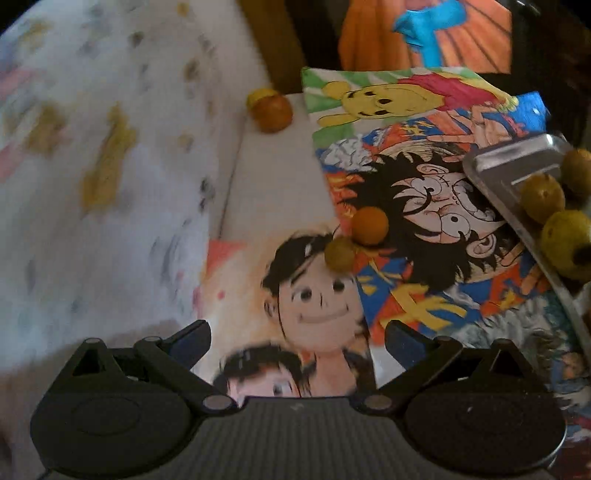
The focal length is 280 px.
Input: Work out whether point (469, 177) or the brownish-orange fruit near (272, 112) is the more distant one.
Output: the brownish-orange fruit near (272, 112)
Input: Which one's nearer, the fruit-filled rectangular metal tray near (517, 163) or point (322, 449)?
Output: point (322, 449)
Input: What's the z-distance of point (129, 335) from the camera (cm)?
Output: 10.9 centimetres
Input: Estimate depth: the small round orange fruit near (369, 225). Measure in cm.
Output: 22.2 centimetres
Input: Which one is deeper in the image, point (176, 204) or point (202, 171)?
Output: point (202, 171)
Input: Depth-wise, which is further back, point (235, 99) or point (493, 391)?
Output: point (235, 99)
Input: Measure the straight-line distance from the small round orange fruit near (369, 225) to point (469, 177). Measure in cm.
Output: 12.8 centimetres
